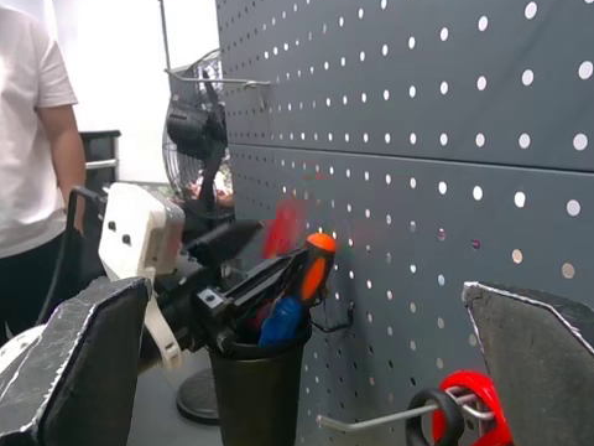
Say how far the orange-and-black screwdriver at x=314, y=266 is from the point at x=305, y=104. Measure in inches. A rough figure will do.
~5 inches
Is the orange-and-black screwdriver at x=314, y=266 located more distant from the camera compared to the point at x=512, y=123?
yep
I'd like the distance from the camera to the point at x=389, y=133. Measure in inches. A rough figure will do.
~12 inches
